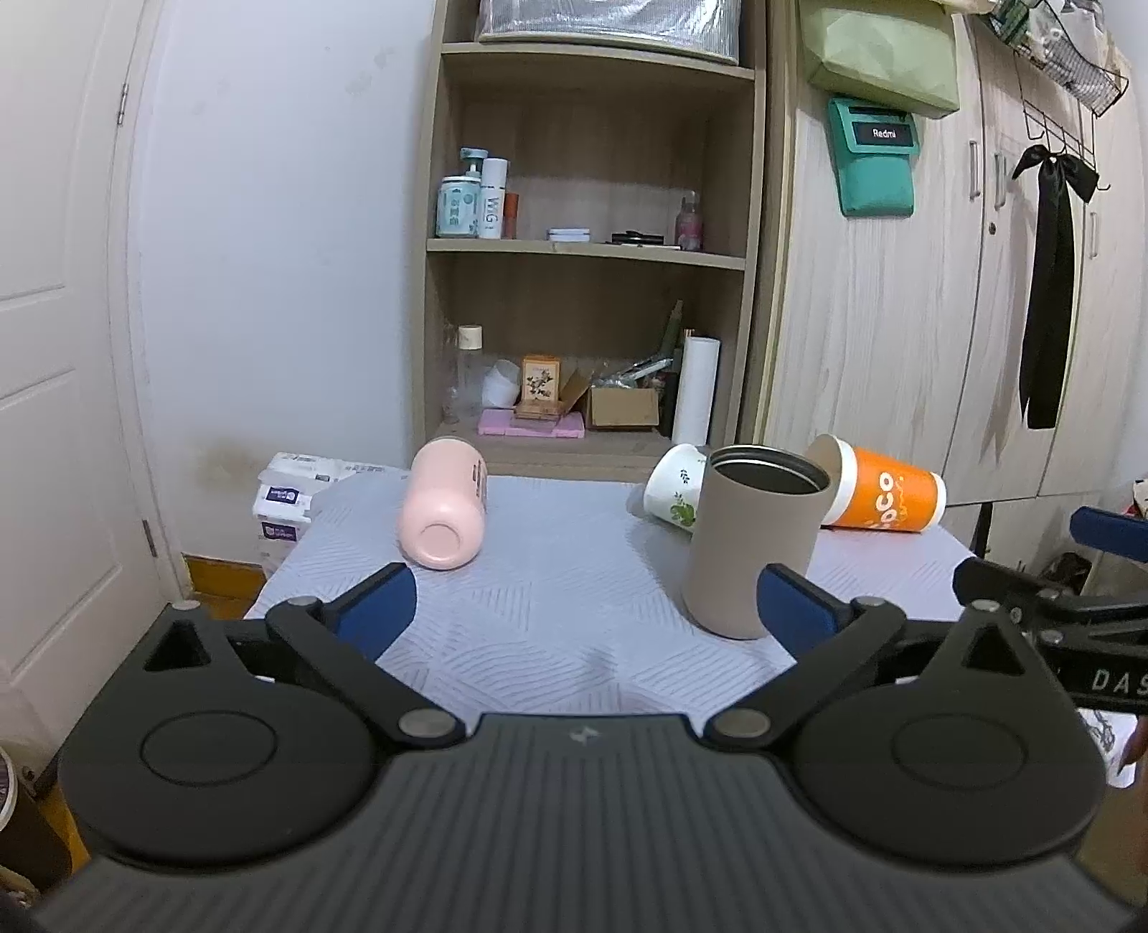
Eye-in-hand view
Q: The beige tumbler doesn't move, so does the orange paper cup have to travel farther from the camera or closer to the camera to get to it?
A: Closer.
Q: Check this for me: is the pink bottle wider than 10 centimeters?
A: No.
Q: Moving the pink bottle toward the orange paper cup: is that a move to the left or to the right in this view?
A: Right.
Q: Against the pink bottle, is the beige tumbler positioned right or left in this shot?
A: Right.
